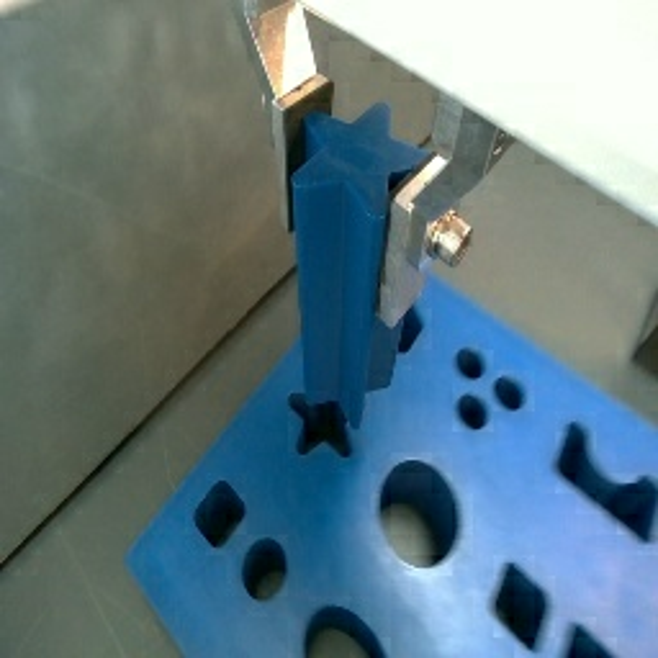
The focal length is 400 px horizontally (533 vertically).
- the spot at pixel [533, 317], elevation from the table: 0.000 metres
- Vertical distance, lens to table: 0.262 metres
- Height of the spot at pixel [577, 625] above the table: 0.047 metres
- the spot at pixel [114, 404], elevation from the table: 0.021 metres
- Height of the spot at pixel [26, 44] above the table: 0.156 metres
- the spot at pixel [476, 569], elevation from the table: 0.049 metres
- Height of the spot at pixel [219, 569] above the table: 0.050 metres
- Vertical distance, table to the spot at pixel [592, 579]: 0.049 metres
